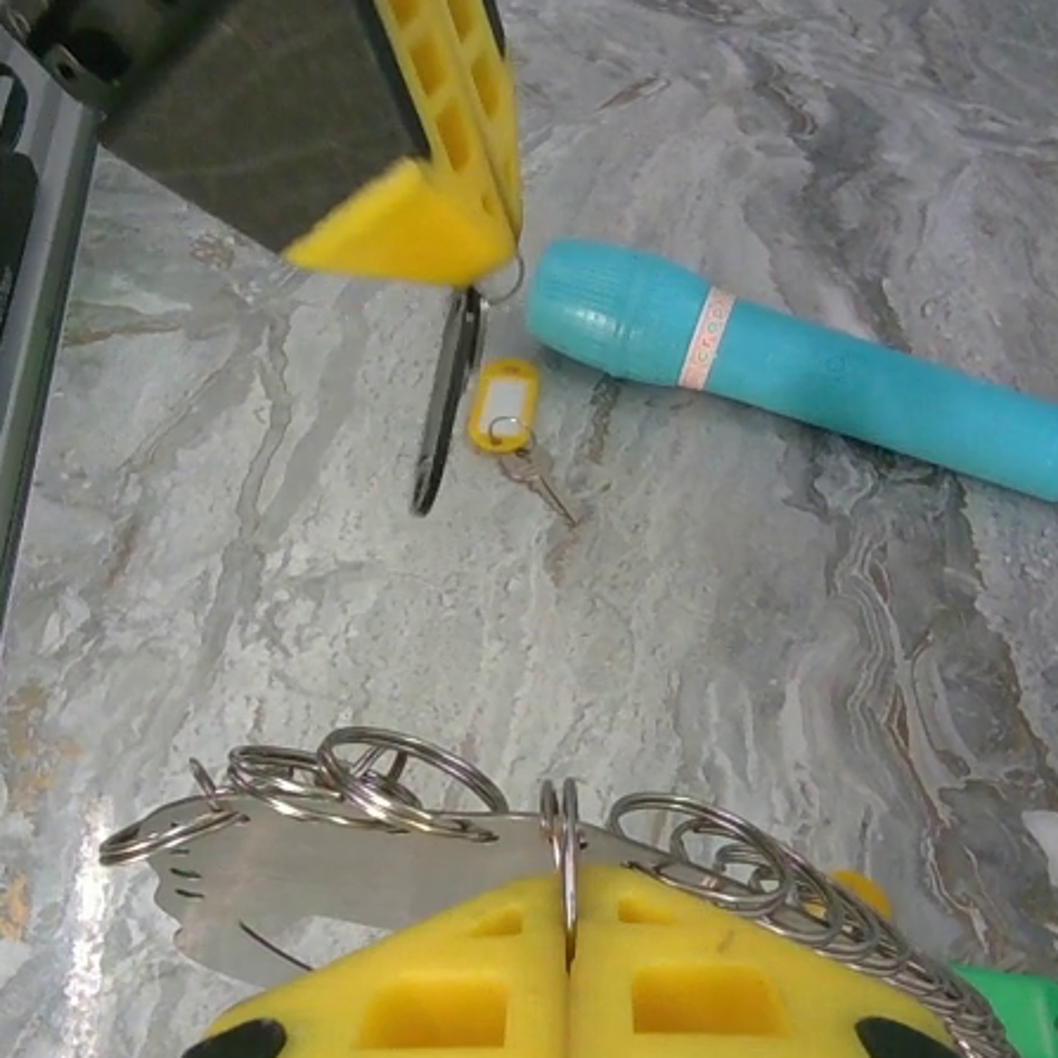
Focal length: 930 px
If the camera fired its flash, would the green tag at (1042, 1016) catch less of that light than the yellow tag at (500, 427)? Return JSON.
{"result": "no"}
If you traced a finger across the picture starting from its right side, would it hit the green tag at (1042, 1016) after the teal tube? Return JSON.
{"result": "no"}
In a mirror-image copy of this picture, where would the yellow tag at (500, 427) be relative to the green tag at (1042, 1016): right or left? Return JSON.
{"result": "right"}
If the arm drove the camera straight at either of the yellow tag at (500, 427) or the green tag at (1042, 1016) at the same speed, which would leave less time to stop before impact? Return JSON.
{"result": "the green tag"}
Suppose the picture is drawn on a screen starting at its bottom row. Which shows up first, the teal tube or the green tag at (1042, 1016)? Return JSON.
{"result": "the green tag"}
